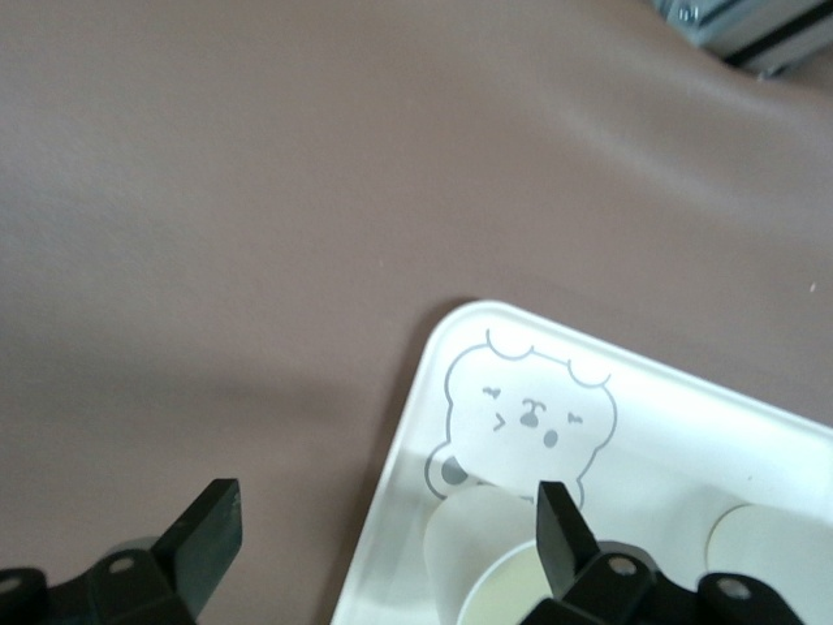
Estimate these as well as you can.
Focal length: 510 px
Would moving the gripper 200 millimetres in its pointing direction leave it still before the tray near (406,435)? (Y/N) N
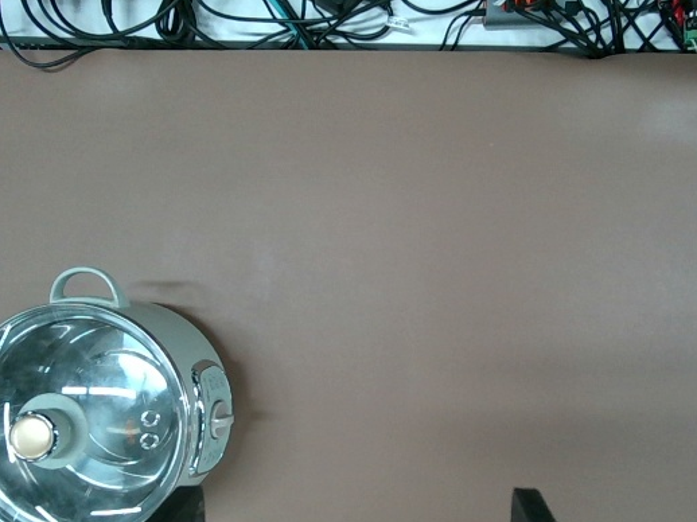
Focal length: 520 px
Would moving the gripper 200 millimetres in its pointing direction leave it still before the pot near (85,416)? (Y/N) Y
